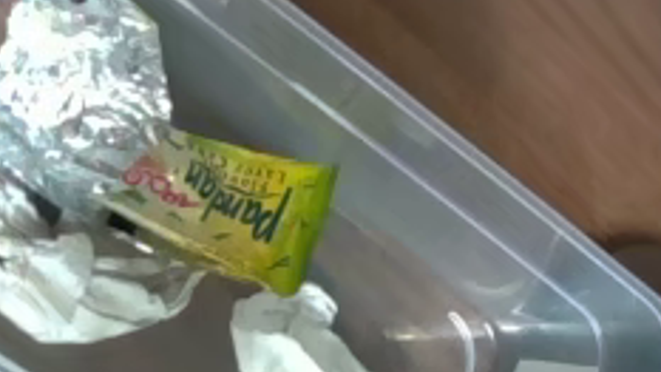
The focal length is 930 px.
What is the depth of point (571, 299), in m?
0.33
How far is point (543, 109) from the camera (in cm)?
41.6
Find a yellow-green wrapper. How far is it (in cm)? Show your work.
Position in the image: (228, 200)
Endpoints: (129, 167), (318, 235)
Size in pixels = sqrt((318 - 129)**2 + (235 - 167)**2) = 201 px
True size ~ 6.9 cm
Distance = focal length * true size / size in pixels = 930 * 6.9 / 201 = 31.9 cm
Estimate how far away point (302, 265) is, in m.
0.32
